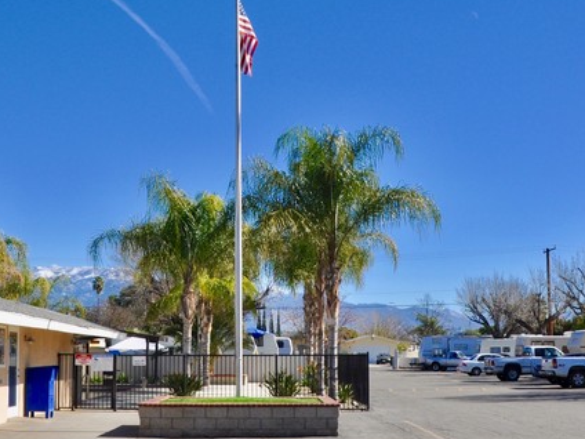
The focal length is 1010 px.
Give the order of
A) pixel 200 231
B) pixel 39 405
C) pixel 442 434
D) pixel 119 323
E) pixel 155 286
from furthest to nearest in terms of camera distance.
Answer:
pixel 119 323 > pixel 155 286 > pixel 200 231 > pixel 39 405 > pixel 442 434

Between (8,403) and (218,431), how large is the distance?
6.28 m

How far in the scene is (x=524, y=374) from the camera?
53.5 m

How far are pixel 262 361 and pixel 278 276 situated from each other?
13.8 m

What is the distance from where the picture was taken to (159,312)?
126ft

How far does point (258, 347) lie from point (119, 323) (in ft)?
81.2

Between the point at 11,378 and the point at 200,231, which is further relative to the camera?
the point at 200,231

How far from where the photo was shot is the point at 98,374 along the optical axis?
140 feet

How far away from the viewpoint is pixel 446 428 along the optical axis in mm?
21490

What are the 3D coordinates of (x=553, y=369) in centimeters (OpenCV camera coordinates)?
(1069, 613, 4182)

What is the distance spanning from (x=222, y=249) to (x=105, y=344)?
9108 mm

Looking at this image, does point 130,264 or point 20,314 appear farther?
point 130,264

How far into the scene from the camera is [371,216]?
2916 cm

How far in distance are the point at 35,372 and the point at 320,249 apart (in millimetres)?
9195

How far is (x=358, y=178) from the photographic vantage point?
28.8m

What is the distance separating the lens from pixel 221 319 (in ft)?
173

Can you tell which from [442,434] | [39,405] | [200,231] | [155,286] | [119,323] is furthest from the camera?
[119,323]

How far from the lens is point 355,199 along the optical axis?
2893 centimetres

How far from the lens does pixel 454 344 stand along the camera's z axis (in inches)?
2941

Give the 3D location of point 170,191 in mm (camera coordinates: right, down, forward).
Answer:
(-4242, -982, 34763)

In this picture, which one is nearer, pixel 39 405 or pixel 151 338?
pixel 39 405

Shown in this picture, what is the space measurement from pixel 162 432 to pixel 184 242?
16.0m

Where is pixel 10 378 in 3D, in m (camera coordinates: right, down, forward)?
(-6.57, 3.71, 23.16)
